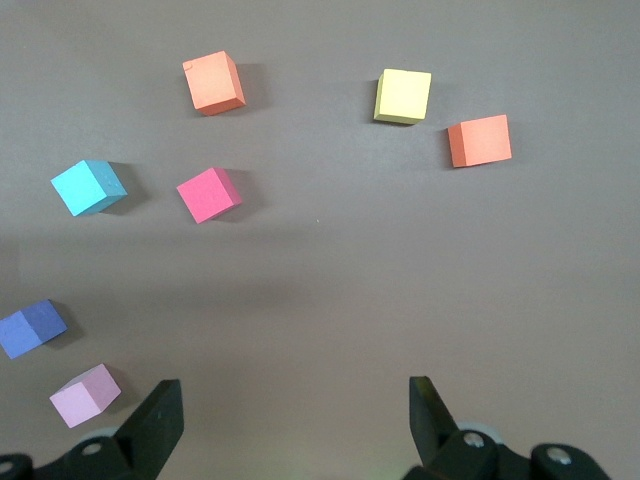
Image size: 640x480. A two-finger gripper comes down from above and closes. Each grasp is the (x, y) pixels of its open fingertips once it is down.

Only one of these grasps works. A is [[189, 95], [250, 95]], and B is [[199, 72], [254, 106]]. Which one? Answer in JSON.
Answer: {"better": "A", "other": "finger_hits_object"}

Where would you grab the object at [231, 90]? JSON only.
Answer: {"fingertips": [[213, 52], [222, 118]]}

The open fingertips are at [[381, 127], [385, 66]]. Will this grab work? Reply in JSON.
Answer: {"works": true}

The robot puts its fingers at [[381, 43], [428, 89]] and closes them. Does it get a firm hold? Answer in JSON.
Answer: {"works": false, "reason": "slips"}

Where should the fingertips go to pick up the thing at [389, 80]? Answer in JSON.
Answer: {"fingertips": [[371, 96], [430, 102]]}

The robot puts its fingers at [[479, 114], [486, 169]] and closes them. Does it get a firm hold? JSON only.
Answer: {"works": true}

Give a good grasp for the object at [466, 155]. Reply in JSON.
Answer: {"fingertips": [[470, 113], [483, 171]]}

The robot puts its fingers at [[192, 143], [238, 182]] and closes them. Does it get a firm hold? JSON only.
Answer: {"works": false, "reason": "slips"}

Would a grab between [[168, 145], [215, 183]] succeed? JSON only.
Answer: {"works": false, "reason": "finger_hits_object"}

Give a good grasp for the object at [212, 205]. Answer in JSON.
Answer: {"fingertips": [[188, 176], [233, 214]]}

